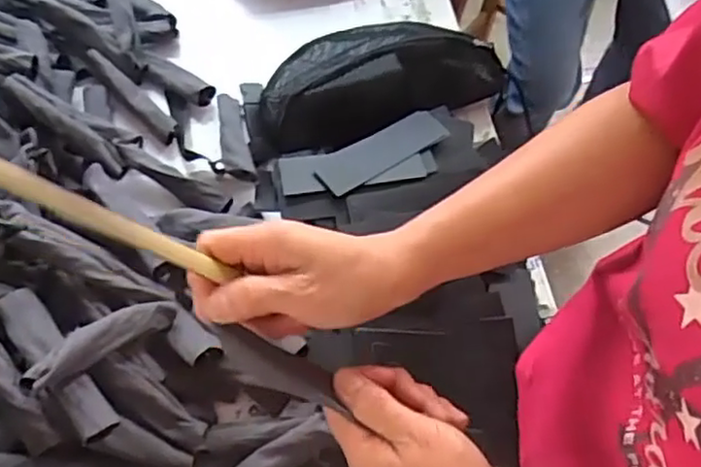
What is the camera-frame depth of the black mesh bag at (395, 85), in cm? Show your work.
Edges: (257, 130), (496, 51)
Physical size parallel to the image plane: about 29.9 cm
Size in the image = sqrt((496 - 257)^2 + (130 - 51)^2) = 252 px
Focal length: about 660 px
Depth = focal length * physical size / size in the image = 660 * 29.9 / 252 = 78.3 cm
